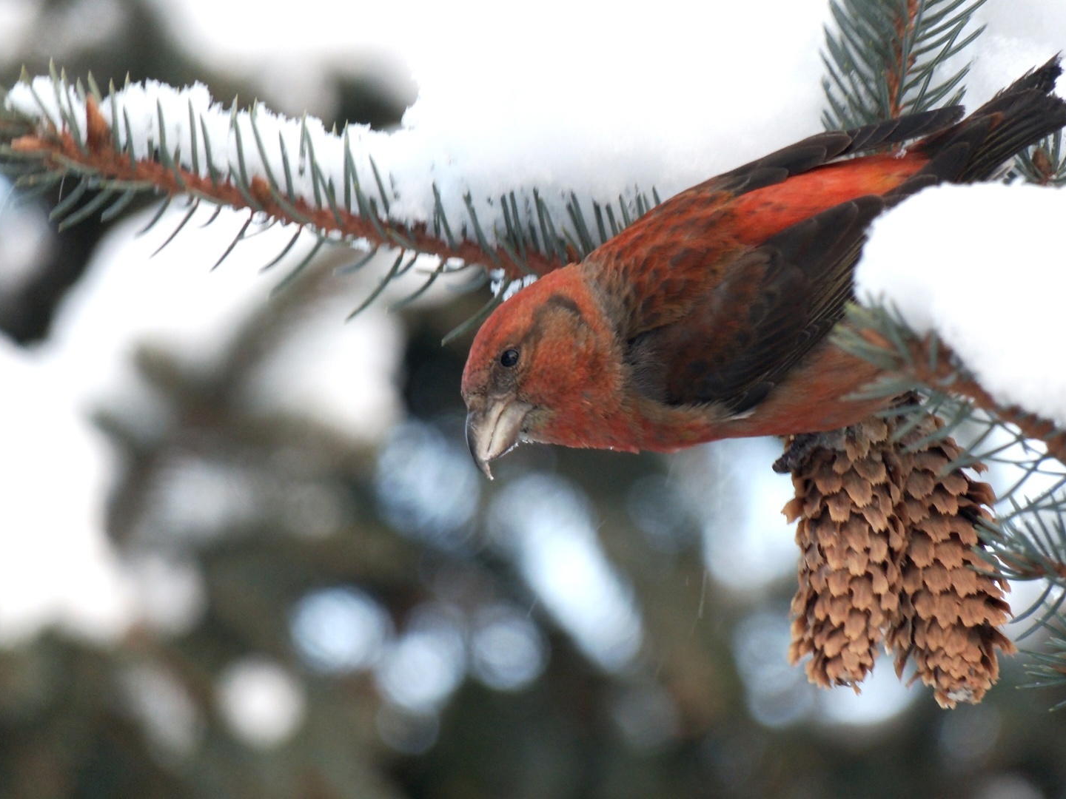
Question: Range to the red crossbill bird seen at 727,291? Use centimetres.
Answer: 36.8 cm

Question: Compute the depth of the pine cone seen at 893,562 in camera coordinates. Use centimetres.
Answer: 33.4 cm

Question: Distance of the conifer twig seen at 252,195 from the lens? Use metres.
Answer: 0.326 m

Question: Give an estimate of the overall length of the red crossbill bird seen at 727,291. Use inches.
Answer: 6.6 in

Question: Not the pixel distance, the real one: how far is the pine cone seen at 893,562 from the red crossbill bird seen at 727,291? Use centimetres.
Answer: 8.0 cm

